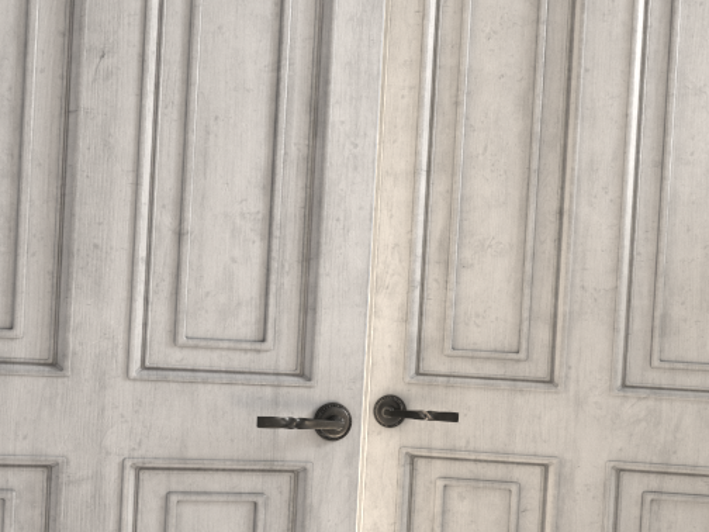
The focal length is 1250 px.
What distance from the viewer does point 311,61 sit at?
2594 mm

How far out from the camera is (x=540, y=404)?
293 cm

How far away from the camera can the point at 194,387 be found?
249cm

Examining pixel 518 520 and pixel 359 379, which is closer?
pixel 359 379

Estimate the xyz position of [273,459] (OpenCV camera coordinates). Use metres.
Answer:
(-0.16, 0.39, 2.53)

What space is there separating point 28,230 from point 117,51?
39cm

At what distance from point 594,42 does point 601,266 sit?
1.72 ft

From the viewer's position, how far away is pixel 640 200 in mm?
2942

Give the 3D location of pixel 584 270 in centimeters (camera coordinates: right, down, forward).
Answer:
(54, 1, 293)

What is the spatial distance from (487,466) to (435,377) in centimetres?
25

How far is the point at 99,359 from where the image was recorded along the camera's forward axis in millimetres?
2443

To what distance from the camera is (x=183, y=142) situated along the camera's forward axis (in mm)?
2523

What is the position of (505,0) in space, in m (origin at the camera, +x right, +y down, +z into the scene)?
(0.36, -0.63, 3.02)

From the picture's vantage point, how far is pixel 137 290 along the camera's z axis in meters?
2.46

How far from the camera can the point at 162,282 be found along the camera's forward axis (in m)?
2.50

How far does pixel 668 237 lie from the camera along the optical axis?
9.61ft

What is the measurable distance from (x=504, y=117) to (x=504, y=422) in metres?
0.73

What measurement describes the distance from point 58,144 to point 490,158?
1.05 m

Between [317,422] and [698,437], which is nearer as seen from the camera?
[317,422]

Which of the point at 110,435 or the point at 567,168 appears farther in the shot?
the point at 567,168

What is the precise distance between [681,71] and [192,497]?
150cm
